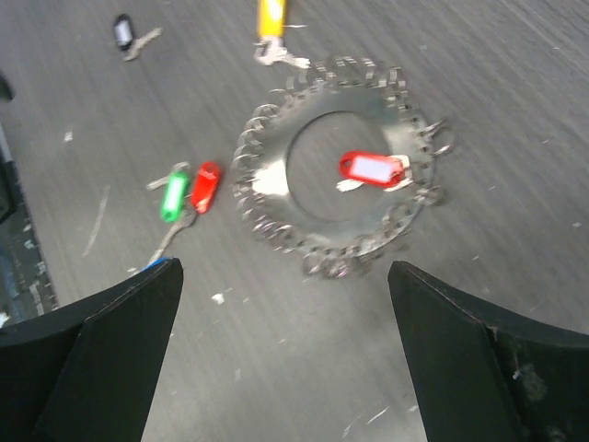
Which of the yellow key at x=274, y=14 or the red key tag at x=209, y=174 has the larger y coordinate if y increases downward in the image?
The red key tag
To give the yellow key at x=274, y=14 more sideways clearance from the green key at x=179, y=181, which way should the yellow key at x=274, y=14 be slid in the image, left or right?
Right
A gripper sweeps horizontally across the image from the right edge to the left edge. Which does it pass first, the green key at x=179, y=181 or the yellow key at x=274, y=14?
The yellow key
